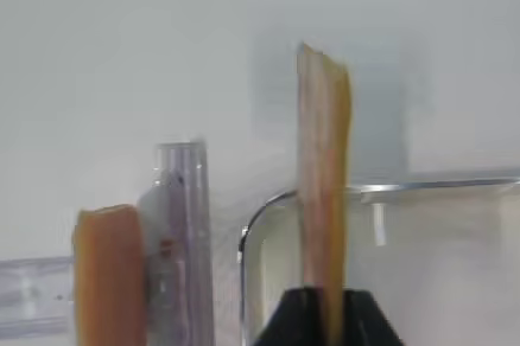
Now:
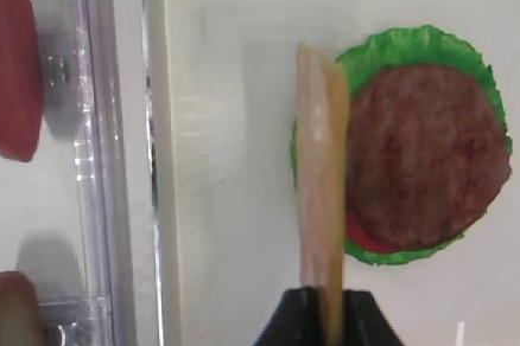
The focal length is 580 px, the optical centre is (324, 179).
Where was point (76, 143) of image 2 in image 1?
out of view
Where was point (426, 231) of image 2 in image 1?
out of view
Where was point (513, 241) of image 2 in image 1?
out of view
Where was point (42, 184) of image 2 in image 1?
out of view
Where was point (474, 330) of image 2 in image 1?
out of view
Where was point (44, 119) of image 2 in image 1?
out of view
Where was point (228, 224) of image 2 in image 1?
out of view
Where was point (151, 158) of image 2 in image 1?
out of view
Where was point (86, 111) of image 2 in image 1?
out of view
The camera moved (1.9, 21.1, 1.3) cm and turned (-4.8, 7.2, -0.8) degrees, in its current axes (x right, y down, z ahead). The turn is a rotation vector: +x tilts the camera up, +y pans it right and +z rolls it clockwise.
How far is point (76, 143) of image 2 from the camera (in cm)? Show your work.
In image 1: out of view, so can't triangulate
Estimated depth ≈ 27.9 cm
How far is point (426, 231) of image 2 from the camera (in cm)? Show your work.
In image 1: out of view, so can't triangulate
Estimated depth ≈ 28.1 cm
